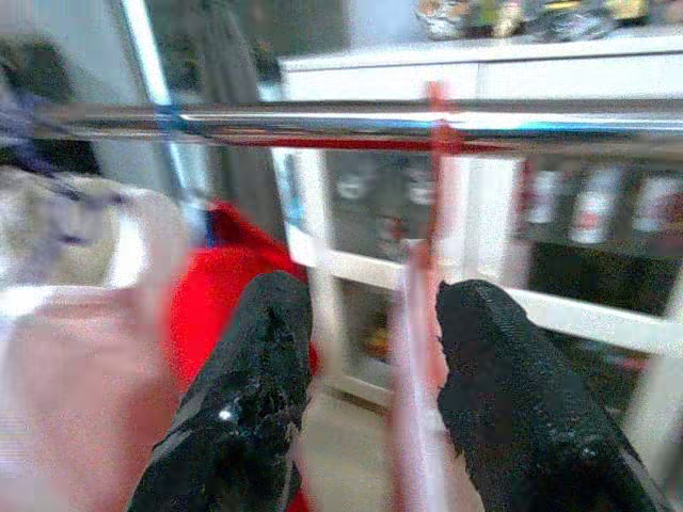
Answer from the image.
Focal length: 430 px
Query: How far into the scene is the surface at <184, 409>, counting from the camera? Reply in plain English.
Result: I'd say 6.4 cm.
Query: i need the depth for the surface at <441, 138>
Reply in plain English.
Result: Its depth is about 15.7 cm.
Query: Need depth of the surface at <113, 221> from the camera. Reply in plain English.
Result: Close to 34.6 cm.
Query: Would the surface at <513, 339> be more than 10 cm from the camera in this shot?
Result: no
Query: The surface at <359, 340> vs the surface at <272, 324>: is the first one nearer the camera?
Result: no
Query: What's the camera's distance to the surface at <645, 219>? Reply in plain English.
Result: Estimated at 66.9 cm.
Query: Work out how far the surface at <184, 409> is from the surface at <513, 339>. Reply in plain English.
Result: Roughly 5.4 cm.
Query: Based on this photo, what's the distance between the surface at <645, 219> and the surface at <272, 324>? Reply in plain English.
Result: Best guess: 77.4 cm.
